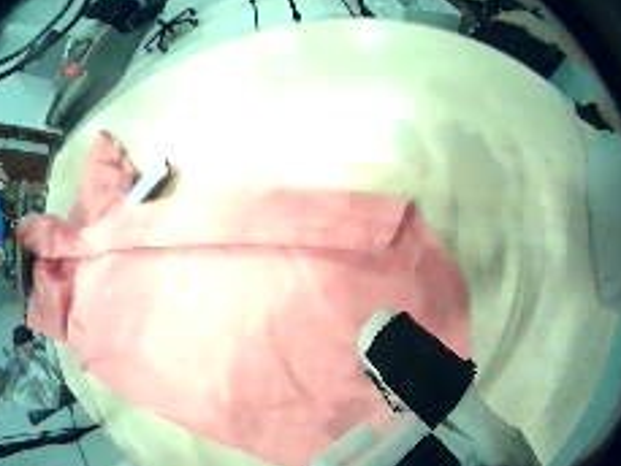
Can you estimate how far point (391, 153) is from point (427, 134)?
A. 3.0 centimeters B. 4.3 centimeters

A

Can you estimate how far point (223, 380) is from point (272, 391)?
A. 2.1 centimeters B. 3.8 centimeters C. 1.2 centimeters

B

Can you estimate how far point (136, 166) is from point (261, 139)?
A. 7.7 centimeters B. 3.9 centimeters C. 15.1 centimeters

C

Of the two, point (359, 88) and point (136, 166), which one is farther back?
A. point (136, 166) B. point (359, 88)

A

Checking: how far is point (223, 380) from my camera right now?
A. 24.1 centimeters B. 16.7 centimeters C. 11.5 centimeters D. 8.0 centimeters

C

